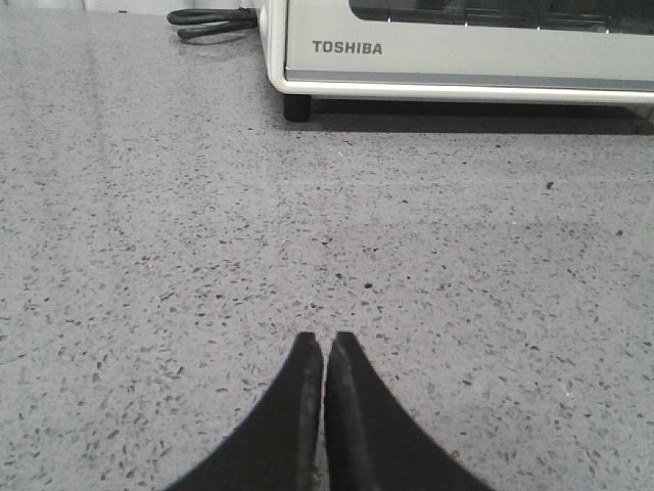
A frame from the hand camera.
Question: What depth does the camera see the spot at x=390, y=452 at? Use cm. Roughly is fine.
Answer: around 7 centimeters

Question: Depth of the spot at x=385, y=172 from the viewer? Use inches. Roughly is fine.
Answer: around 11 inches

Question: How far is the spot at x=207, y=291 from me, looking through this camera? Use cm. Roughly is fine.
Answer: around 19 centimeters

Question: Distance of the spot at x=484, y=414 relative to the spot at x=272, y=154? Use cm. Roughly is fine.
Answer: around 18 centimeters

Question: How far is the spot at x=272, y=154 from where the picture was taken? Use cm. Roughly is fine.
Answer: around 29 centimeters

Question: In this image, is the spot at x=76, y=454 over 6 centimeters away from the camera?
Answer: yes

